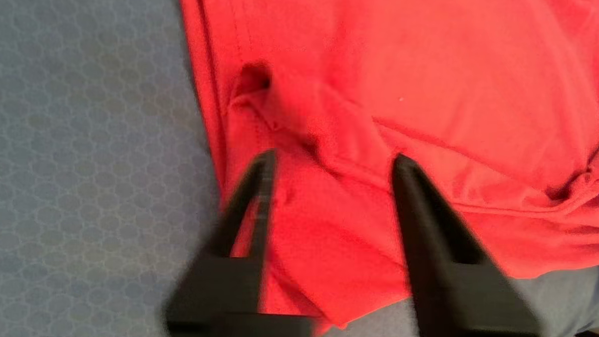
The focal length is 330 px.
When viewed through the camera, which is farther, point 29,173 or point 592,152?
point 592,152

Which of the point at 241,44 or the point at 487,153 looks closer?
the point at 241,44

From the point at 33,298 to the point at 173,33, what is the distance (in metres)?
0.125

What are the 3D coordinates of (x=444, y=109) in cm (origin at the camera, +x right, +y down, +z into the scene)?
(10.9, -4.5, 24.4)

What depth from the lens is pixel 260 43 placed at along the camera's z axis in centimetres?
17.0

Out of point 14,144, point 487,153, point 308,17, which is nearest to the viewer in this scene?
point 14,144

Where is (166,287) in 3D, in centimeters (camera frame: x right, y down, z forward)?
(-6.1, 5.4, 15.0)

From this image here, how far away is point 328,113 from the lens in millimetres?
175

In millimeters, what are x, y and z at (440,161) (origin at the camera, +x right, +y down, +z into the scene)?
(98, -4, 223)

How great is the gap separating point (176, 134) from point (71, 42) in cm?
5.4

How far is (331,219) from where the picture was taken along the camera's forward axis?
0.536 feet

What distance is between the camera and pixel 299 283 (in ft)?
0.504

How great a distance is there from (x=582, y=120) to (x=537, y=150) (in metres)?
0.098

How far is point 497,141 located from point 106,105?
11.17 inches

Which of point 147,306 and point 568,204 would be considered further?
point 568,204

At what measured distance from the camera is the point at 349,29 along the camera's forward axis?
199 mm

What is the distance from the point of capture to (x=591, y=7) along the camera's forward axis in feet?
1.119

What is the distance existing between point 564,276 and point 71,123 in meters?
0.456

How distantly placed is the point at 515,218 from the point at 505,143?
6.5 centimetres

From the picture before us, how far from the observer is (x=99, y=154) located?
140mm

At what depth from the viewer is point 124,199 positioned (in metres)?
0.144

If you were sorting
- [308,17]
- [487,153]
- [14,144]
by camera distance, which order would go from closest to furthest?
[14,144]
[308,17]
[487,153]

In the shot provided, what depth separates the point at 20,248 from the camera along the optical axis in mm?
127
